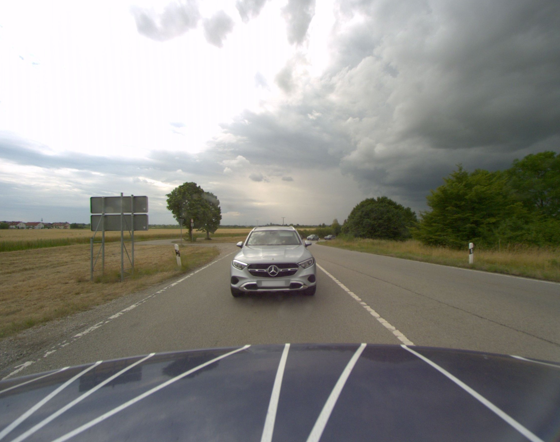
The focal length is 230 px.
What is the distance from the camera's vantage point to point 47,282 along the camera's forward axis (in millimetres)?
8228

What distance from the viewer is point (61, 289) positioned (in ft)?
23.4

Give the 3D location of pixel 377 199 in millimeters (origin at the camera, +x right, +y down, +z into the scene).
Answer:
(19373, -4211, 44110)

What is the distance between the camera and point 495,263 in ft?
32.3

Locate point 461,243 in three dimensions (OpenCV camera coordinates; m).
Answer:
(13.53, 1.66, 16.22)

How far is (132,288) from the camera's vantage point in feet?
22.5

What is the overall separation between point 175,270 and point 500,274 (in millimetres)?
11934

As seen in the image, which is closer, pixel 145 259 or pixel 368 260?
pixel 368 260

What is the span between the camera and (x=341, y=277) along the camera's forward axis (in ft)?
25.2

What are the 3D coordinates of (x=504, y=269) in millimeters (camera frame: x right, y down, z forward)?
(9293, 2010, 8864)

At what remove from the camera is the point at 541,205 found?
18696 millimetres

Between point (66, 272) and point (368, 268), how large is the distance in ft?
42.7

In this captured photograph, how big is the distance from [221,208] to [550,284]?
128ft

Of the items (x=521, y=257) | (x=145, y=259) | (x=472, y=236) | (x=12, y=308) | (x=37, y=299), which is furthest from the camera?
(x=472, y=236)

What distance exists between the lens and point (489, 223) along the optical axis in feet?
48.1

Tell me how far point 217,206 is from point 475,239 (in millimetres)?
33972

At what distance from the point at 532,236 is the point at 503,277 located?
8885 mm

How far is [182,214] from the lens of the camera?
30.8 metres

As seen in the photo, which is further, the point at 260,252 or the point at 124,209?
the point at 124,209

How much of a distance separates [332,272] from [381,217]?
28.5 metres

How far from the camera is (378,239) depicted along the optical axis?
30.3 m

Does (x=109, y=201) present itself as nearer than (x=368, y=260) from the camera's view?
Yes

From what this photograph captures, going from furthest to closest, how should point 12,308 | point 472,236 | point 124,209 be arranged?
point 472,236
point 124,209
point 12,308
